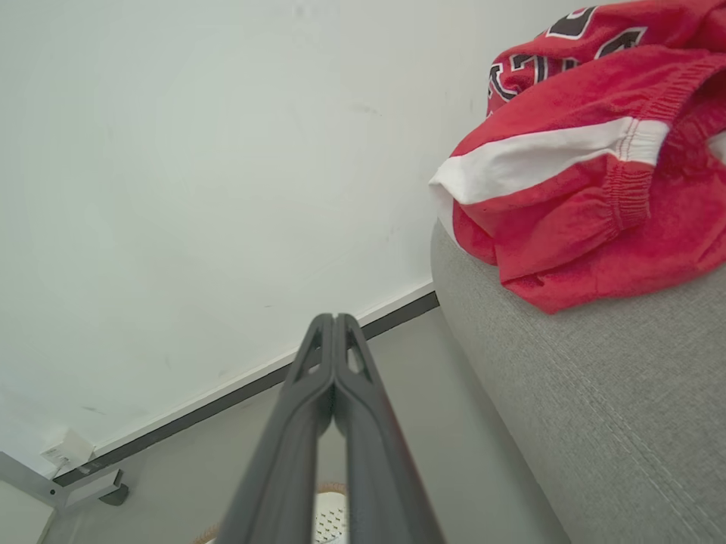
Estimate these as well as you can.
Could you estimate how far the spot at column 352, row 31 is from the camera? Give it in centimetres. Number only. 56.7
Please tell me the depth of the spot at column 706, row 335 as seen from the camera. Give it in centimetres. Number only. 17.9
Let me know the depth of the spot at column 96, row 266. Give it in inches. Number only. 26.6
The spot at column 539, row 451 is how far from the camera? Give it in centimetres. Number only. 25.3
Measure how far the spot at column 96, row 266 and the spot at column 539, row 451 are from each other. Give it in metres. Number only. 0.779
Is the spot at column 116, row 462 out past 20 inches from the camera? Yes
